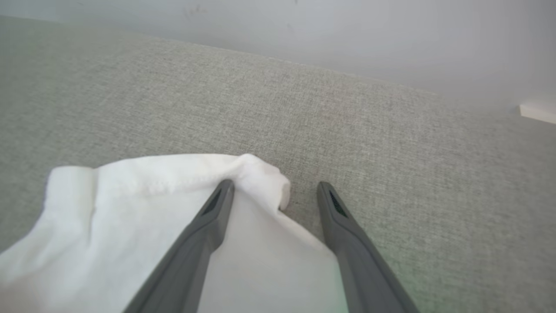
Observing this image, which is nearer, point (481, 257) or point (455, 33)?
point (481, 257)

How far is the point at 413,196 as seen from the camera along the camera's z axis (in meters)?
0.12

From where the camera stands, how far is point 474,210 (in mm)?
113

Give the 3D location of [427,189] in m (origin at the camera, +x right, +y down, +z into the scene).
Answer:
(0.085, 0.019, 0.118)

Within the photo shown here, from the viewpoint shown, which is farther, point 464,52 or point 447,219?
point 464,52

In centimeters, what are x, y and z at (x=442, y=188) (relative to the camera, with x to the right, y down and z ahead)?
(9.5, 1.8, 11.8)

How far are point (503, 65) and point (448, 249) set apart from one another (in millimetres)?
330

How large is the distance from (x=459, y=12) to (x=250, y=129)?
29.5 centimetres

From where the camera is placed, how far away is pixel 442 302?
0.09 meters

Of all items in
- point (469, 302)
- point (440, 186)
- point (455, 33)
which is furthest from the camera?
point (455, 33)

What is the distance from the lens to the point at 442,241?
10.5cm

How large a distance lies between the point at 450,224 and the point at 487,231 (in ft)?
0.07

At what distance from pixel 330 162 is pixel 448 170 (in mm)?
70

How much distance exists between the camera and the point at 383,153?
0.12 metres

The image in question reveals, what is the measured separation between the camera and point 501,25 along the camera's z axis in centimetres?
23.4

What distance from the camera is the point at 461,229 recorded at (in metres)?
0.11

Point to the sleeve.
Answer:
(130,195)

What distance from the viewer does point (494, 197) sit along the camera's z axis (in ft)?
0.38
